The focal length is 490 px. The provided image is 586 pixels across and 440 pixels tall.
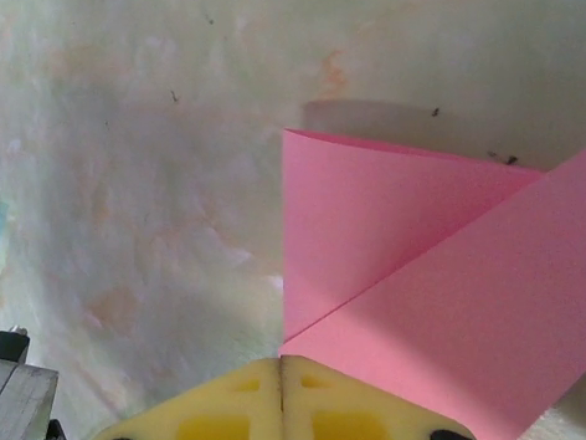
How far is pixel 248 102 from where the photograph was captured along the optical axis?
13.1 centimetres

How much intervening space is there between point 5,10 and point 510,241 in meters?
0.283

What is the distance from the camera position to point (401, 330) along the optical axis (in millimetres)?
101

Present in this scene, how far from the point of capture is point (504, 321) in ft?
0.286

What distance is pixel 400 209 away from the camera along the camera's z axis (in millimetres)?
96

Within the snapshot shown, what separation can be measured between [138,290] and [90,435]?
14.4 centimetres

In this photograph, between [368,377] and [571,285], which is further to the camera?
[368,377]

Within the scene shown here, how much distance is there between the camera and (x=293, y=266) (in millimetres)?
120

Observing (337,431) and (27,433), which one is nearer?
(337,431)

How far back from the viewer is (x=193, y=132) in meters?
0.152

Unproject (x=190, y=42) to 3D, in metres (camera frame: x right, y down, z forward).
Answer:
(-0.031, -0.054, 0.143)

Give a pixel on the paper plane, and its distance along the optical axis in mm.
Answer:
[455, 265], 90 mm

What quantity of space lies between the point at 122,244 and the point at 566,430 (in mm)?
170

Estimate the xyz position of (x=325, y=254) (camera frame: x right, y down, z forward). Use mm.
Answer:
(7, 8, 112)

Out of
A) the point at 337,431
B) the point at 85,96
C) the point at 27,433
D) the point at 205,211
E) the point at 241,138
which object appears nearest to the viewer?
the point at 337,431

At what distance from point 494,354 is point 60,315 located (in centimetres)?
26.7

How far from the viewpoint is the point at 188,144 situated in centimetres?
15.5

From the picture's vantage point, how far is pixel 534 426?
0.095 metres
